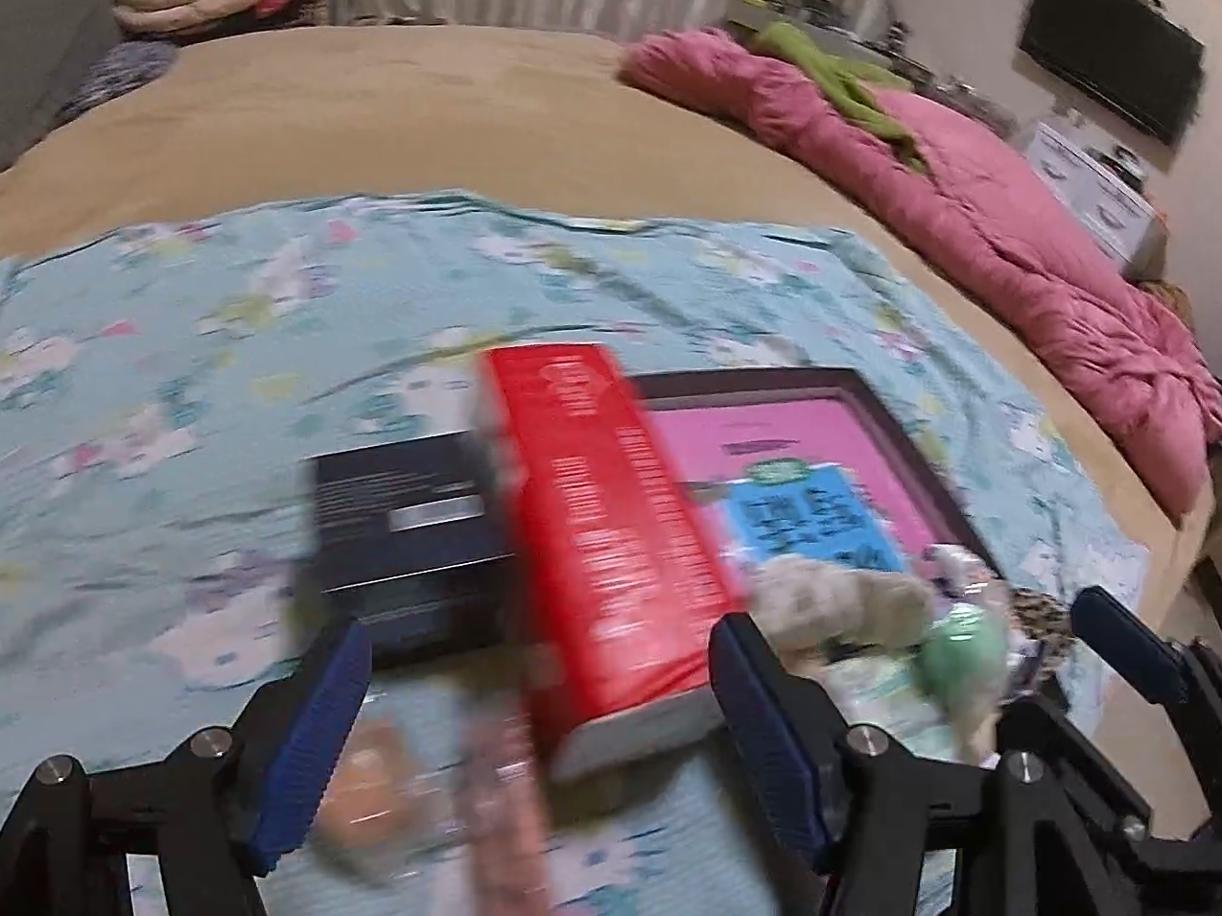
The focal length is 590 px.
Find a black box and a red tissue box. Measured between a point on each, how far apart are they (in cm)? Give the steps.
Black box: pixel (413, 552), depth: about 22.1 cm
Red tissue box: pixel (626, 592), depth: about 19.6 cm
Difference across the image: about 7.9 cm
Depth difference = 22.1 - 19.6 = 2.5 cm
Straight-line distance = sqrt(difference across the image^2 + depth difference^2) = sqrt(7.9^2 + 2.5^2) = 8.3 cm
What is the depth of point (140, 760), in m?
0.189
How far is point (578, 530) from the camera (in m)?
0.211
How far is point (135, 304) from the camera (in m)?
0.380
